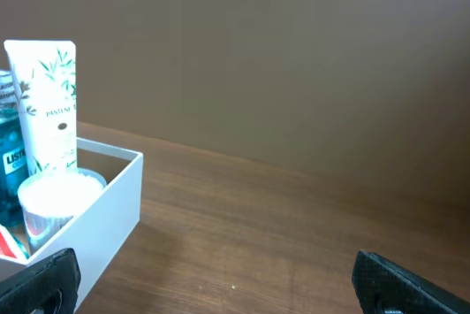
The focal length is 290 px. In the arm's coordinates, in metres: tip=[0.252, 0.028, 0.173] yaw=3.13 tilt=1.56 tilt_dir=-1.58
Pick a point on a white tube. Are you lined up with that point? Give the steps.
White tube: at (42, 58)
Where the gripper would land if it went straight down: below the image
Offset right in the image ≈ -0.182 m
Offset up in the image ≈ 0.217 m
Image right, in the arm's axes = (cos(yaw), sin(yaw)) = (cos(3.13), sin(3.13)) = (-1.000, 0.012)
Image up, in the arm's axes = (-sin(yaw), cos(yaw)) = (-0.012, -1.000)
Move = offset right × image right + offset up × image up = -0.182 × (-1.000, 0.012) + 0.217 × (-0.012, -1.000) = (0.179, -0.219) m
Goal = tip + move = (0.252, 0.028) + (0.179, -0.219) = (0.431, -0.191) m
Distance to move = √(0.179² + (-0.219)²) = 0.283 m
Lined up (within 0.02 m)? 0.283 ≥ 0.02, so no
